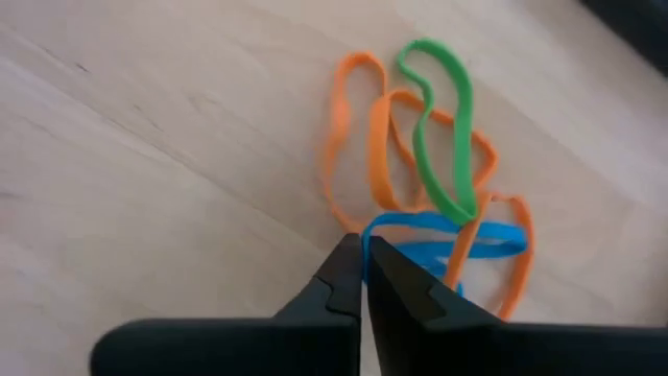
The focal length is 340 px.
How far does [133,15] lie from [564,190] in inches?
7.26

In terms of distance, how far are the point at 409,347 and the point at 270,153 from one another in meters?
0.082

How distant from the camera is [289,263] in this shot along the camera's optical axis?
0.402ft

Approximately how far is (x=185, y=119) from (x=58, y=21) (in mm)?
50

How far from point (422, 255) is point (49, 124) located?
0.443 ft

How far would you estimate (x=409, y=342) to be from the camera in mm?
64

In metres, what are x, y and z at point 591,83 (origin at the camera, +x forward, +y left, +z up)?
(0.155, -0.118, 0.049)

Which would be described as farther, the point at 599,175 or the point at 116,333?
the point at 599,175

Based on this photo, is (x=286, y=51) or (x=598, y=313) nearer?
(x=286, y=51)

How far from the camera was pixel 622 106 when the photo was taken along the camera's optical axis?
158mm

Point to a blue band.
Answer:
(449, 228)

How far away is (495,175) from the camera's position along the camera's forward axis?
0.465 ft

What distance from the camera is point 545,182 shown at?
0.483 feet

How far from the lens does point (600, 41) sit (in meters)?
0.157

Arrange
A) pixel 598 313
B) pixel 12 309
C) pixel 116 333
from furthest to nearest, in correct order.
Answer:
pixel 598 313
pixel 12 309
pixel 116 333

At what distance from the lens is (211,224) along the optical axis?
0.117 meters

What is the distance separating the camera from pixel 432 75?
0.136 m

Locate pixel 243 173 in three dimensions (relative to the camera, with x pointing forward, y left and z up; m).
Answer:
(0.120, 0.033, 0.006)
